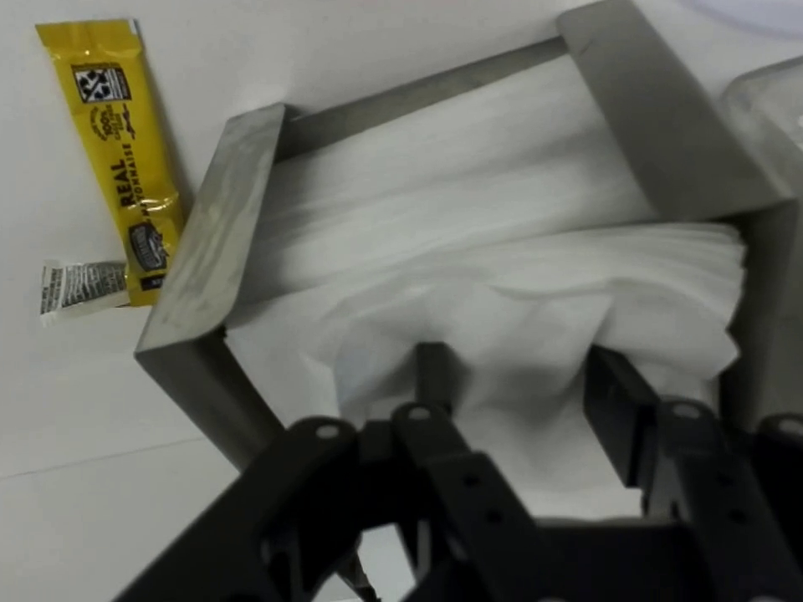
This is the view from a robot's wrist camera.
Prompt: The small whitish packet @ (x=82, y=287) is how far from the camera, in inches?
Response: About 9.5 in from the camera.

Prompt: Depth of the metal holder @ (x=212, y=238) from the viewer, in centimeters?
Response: Its depth is about 16.3 cm.

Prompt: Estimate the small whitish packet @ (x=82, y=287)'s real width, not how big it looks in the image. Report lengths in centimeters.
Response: I'd say 3.2 cm.

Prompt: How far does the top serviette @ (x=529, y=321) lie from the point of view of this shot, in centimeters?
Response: 14.7 cm or so.

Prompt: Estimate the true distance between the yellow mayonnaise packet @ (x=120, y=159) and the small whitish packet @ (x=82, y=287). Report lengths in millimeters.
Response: 58 mm or so.

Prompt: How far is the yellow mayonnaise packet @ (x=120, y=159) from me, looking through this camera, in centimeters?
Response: Maybe 21.5 cm.

